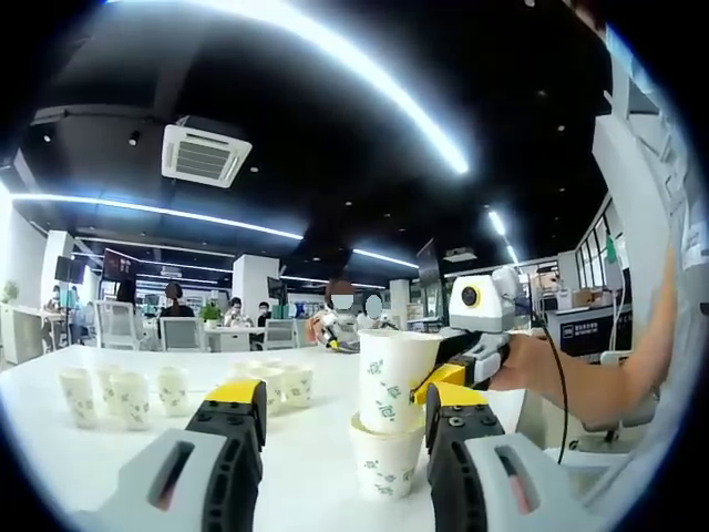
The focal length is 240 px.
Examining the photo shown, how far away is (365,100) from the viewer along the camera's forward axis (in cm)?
163.0

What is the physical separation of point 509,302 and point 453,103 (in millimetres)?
2270

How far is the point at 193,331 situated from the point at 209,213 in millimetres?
2413

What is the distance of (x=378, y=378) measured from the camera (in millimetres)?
158

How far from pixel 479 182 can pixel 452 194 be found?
0.49m

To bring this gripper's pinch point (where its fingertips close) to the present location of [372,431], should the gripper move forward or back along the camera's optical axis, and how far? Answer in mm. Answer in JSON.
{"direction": "forward", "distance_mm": 33}

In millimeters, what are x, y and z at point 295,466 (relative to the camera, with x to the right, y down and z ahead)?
(-69, 227, 210)

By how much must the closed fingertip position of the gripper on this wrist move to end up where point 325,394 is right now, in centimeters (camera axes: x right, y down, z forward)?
(-6.1, 22.1, 37.7)

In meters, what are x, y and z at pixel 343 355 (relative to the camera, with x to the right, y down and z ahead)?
(-0.040, 0.367, 1.080)

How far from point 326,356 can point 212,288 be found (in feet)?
20.86

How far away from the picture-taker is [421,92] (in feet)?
4.95

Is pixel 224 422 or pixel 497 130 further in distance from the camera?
pixel 497 130

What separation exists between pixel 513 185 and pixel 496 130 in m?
1.30

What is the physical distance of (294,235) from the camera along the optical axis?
176.68 inches

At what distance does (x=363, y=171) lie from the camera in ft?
8.83

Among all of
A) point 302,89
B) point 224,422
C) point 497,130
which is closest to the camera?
point 224,422

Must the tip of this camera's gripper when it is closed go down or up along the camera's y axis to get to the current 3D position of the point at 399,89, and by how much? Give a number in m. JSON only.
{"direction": "up", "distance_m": 1.505}

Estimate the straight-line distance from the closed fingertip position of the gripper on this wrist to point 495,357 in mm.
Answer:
147

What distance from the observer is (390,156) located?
2.43 meters

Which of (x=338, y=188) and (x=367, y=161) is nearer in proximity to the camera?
(x=367, y=161)

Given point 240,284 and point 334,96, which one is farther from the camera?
point 240,284

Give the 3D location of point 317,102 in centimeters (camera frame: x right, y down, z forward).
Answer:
(-31.0, -156.1, 163.0)

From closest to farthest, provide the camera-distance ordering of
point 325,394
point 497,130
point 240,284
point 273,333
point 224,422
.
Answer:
point 224,422, point 325,394, point 497,130, point 273,333, point 240,284

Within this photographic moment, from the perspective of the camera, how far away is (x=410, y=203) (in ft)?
11.41

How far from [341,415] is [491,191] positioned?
3725 mm

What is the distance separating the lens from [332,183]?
292.1 cm

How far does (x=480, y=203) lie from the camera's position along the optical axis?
333.0cm
